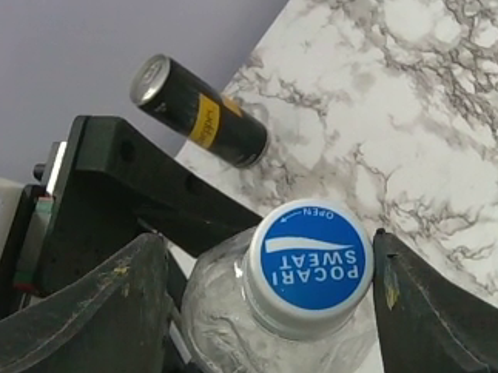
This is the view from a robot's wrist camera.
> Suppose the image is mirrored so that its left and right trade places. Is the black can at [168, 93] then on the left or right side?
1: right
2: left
1
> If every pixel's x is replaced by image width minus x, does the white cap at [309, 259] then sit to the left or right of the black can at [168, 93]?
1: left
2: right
1
